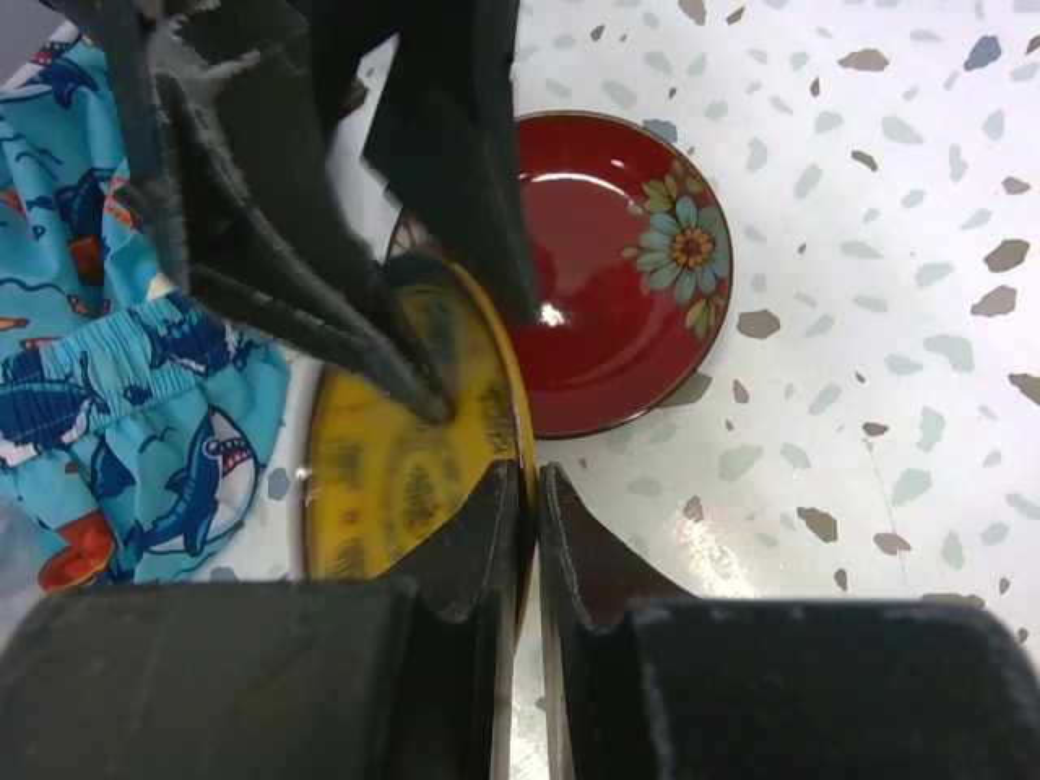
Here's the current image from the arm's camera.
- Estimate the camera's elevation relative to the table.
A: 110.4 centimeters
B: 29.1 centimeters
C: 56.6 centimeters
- B
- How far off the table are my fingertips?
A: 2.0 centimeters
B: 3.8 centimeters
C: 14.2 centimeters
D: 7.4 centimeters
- C
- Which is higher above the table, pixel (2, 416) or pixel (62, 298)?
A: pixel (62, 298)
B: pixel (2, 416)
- B
